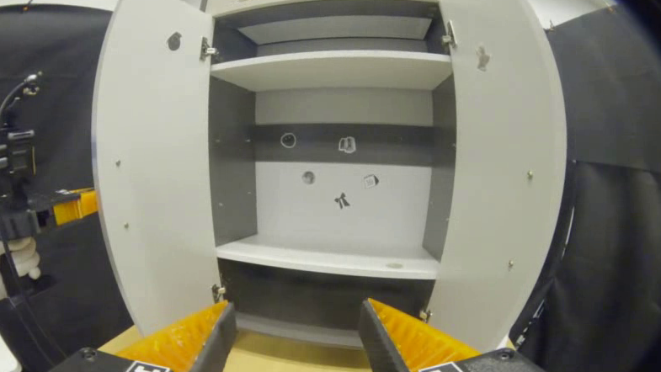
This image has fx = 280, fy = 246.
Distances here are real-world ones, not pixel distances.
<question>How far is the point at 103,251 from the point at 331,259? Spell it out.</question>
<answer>ninety-six centimetres</answer>
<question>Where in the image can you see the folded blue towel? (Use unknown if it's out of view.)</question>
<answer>unknown</answer>
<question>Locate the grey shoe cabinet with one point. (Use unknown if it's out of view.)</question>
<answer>335,70</answer>
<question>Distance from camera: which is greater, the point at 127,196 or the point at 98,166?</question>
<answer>the point at 127,196</answer>
